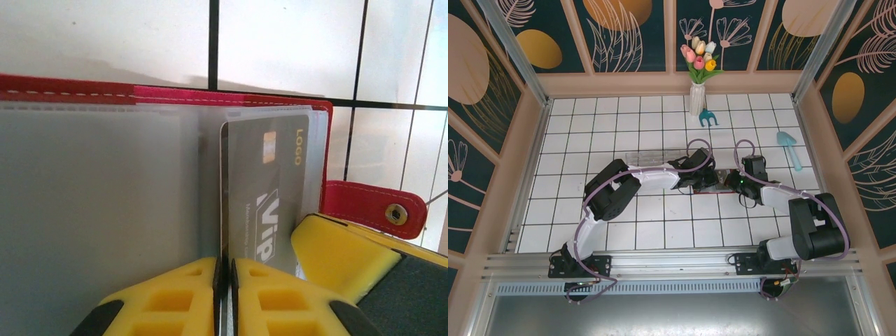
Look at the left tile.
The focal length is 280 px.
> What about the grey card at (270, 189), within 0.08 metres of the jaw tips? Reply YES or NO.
YES
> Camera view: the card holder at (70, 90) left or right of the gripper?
left
